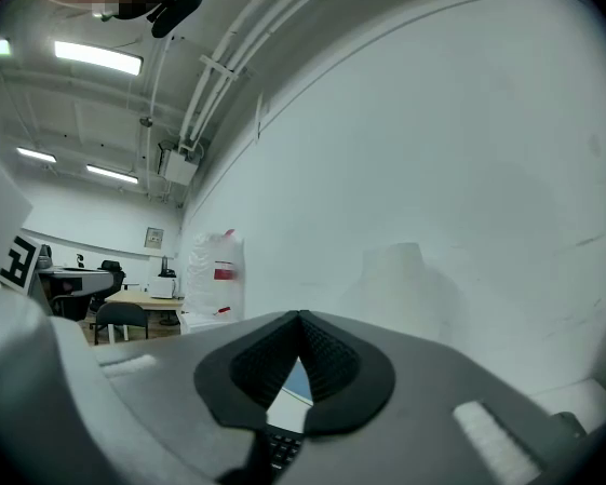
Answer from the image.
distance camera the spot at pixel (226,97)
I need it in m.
About 1.705 m.

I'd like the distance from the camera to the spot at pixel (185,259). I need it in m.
About 2.791 m.

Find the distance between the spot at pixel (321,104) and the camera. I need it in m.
About 0.647 m.

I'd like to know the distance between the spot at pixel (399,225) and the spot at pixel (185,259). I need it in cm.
About 352.3 cm.

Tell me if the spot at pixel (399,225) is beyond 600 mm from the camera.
No.

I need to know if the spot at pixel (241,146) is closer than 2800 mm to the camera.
Yes.

